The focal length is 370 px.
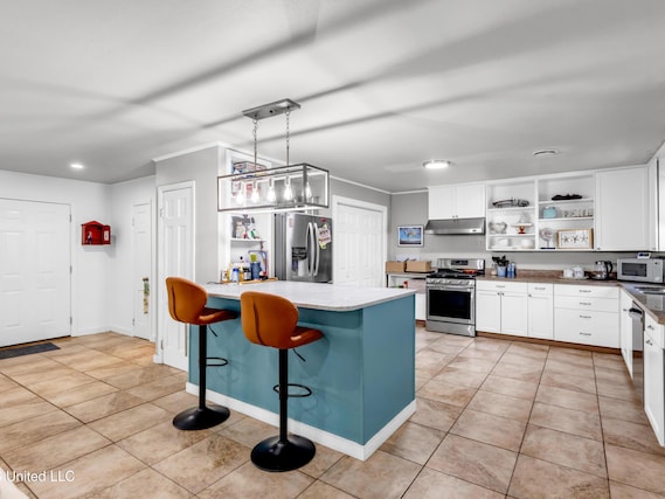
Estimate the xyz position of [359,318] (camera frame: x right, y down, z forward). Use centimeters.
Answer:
(18, 45, 238)

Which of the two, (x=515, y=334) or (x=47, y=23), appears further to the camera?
(x=515, y=334)

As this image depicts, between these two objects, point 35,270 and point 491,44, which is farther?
point 35,270

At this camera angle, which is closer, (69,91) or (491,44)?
(491,44)

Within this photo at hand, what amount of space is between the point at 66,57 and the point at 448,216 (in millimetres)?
5240

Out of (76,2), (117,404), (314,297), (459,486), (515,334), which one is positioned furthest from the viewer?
(515,334)

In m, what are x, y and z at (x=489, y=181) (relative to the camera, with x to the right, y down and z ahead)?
(2.47, -1.07, 5.70)

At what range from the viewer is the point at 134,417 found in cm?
302

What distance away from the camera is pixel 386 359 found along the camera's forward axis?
2.63 m

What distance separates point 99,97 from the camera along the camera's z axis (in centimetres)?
272

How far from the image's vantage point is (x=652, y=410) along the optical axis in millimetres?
2557

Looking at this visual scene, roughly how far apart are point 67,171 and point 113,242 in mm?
1347

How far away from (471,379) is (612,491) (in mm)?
1741

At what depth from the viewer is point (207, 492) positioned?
2.08 m

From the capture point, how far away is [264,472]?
225 cm

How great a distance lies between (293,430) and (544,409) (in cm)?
209

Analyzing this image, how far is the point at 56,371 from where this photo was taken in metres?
4.21

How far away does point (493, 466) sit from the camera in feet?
7.44

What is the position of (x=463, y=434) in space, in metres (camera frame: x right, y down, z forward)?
(0.96, 1.35, 2.66)

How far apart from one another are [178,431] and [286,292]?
1284 millimetres

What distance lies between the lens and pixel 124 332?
5.96 meters

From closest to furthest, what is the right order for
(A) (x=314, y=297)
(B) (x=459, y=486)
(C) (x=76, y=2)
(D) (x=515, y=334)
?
(C) (x=76, y=2)
(B) (x=459, y=486)
(A) (x=314, y=297)
(D) (x=515, y=334)

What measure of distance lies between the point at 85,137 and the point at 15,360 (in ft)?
9.83
